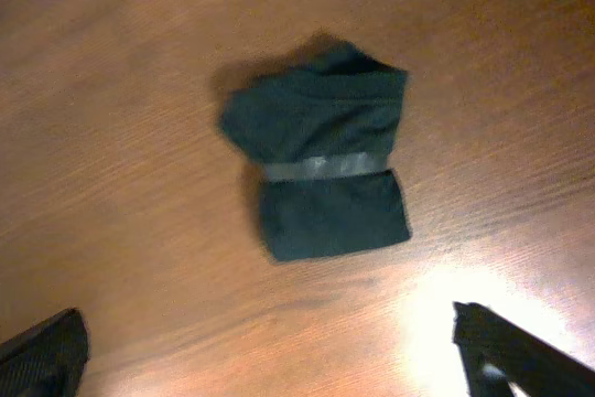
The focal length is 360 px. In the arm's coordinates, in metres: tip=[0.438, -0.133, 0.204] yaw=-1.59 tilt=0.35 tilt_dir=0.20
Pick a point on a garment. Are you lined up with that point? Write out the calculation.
Garment: pixel (318, 110)
Spot straight below the gripper: (276, 219)
Offset right in the picture ≈ 0.031 m
Offset up in the picture ≈ 0.086 m
Picture right, in the arm's axes = (cos(yaw), sin(yaw)) = (cos(-1.59), sin(-1.59)) = (-0.019, -1.000)
Picture up, in the arm's axes = (-sin(yaw), cos(yaw)) = (1.000, -0.019)
Move = offset right × picture right + offset up × picture up = 0.031 × (-0.019, -1.000) + 0.086 × (1.000, -0.019) = (0.085, -0.033) m
New position = tip + move = (0.438, -0.133) + (0.085, -0.033) = (0.523, -0.166) m
Length of the move = √(0.085² + (-0.033)²) = 0.091 m
Lined up (within 0.02 m)? 0.091 ≥ 0.02, so no
